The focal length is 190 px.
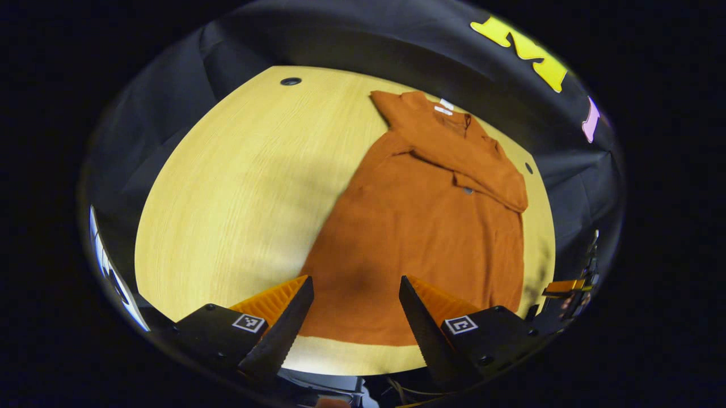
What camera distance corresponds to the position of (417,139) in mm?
272

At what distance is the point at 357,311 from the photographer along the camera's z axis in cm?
16.3

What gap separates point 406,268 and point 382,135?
0.231 m

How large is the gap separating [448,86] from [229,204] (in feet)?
1.855

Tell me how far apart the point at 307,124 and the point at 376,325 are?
33.4cm

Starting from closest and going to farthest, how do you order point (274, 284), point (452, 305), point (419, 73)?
1. point (452, 305)
2. point (274, 284)
3. point (419, 73)

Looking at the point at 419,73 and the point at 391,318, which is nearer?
the point at 391,318

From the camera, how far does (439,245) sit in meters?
0.216

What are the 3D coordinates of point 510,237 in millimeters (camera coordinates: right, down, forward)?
(281, 66, 253)

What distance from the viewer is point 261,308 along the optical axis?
79 millimetres

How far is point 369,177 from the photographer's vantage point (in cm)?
23.1

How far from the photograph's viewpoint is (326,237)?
0.190 meters

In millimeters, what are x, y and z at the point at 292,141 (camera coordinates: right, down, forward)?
(-101, -108, 239)

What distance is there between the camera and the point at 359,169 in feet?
0.775

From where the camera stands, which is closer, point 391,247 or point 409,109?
point 391,247

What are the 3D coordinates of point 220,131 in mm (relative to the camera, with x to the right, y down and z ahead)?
(-251, -151, 222)

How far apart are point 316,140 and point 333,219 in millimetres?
142

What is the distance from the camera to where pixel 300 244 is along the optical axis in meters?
0.188

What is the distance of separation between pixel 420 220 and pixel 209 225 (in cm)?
27.2

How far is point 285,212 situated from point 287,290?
0.376 feet

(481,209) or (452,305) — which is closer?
(452,305)

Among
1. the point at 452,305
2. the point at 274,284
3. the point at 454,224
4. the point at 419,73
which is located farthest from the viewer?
the point at 419,73

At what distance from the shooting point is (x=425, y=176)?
0.253 m
